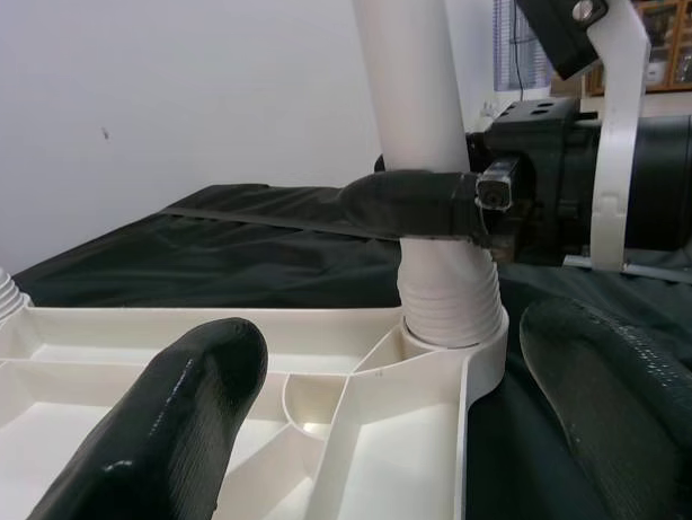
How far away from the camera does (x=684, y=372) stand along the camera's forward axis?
0.07 metres

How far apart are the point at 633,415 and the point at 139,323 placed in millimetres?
284

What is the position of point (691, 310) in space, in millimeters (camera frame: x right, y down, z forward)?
(199, 29, 261)

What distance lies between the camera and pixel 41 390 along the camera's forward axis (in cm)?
27.1

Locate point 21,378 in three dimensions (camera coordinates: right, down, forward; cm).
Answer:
(-19.2, 7.0, 27.3)

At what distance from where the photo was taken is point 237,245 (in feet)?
1.41

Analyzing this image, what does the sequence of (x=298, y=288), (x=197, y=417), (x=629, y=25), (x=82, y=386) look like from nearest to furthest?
(x=197, y=417) < (x=629, y=25) < (x=82, y=386) < (x=298, y=288)

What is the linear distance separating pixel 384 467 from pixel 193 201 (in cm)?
48.6

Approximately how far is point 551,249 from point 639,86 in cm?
6.1

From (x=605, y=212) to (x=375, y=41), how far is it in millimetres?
108

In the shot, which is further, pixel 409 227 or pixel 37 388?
pixel 37 388

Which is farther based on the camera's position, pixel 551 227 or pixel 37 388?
pixel 37 388

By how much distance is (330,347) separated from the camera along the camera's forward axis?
0.831 feet

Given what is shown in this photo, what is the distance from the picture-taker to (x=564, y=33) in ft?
0.48

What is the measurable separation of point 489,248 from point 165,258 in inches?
13.35

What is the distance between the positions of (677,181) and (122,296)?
1.224 feet

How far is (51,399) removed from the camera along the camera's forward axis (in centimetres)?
27.0

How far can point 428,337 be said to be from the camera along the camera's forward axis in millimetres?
228

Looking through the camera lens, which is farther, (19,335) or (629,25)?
(19,335)

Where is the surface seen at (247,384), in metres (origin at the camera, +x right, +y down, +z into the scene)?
(-0.019, 0.024, 0.091)

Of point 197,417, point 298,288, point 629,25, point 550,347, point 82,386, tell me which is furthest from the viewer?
point 298,288

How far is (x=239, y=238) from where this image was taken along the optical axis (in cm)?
44.9

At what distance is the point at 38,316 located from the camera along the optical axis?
308 millimetres
